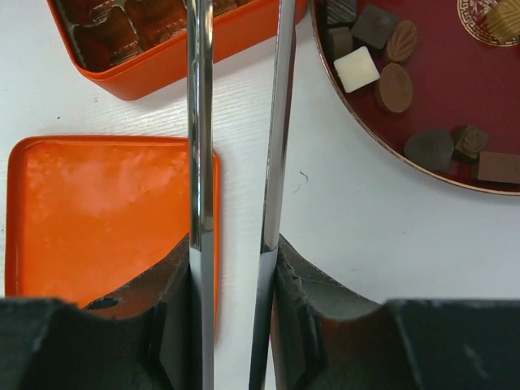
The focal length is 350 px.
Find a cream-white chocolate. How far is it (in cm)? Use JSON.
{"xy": [357, 71], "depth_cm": 27.0}
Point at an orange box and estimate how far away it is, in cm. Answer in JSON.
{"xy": [242, 28], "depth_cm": 26.4}
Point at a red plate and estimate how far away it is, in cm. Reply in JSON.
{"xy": [503, 88], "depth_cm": 27.4}
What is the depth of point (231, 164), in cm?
30.0
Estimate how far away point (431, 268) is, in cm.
28.3
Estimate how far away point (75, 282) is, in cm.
31.2
